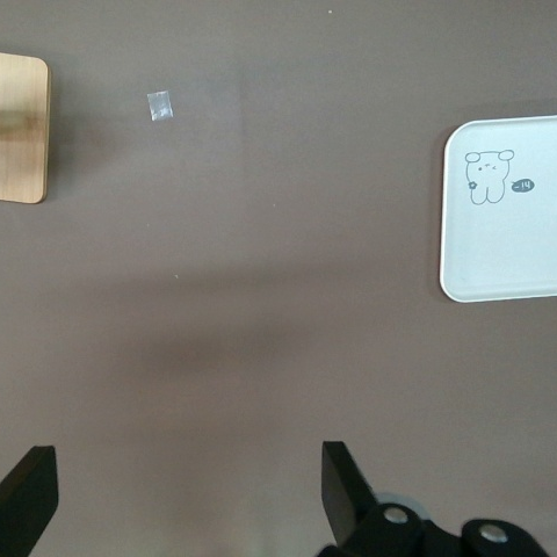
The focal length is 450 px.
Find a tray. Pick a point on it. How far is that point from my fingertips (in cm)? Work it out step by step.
Where the fingertips would meet: pixel (192, 453), depth ≈ 16.4 cm
Tray: pixel (514, 219), depth ≈ 55.2 cm
Forward = object depth − fingertip depth = 55.2 − 16.4 = 38.8 cm
Right of the fingertips ≈ 37.4 cm
Down from the fingertips ≈ -14.1 cm
Distance = √(forward² + right² + down²) = √(38.8² + 37.4² + (-14.1)²) = 55.7 cm
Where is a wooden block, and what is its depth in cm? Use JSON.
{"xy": [1, 165], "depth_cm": 51.2}
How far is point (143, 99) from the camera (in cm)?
51.0
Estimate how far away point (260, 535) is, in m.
0.643
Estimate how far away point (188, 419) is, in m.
0.599
